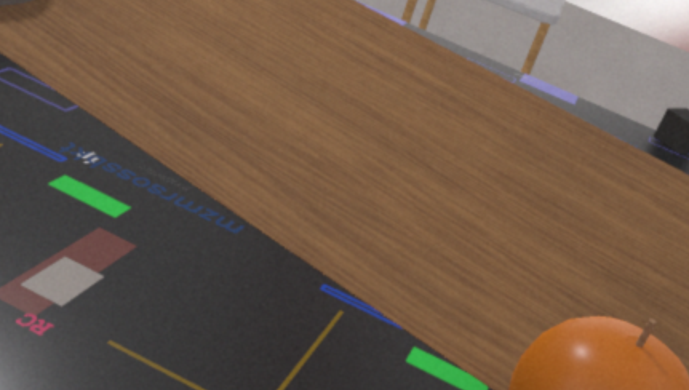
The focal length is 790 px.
Operator: Is pixel (672, 371) in excess of 500 millimeters from the lens?
Robot: No
Operator: Is the cube at (683, 130) in excess of 300 millimeters from the lens?
Robot: Yes
Operator: Is pixel (157, 358) in excess of 390 millimeters from the lens?
Robot: No
Operator: Is pixel (630, 368) in excess of 320 millimeters from the lens?
Robot: No
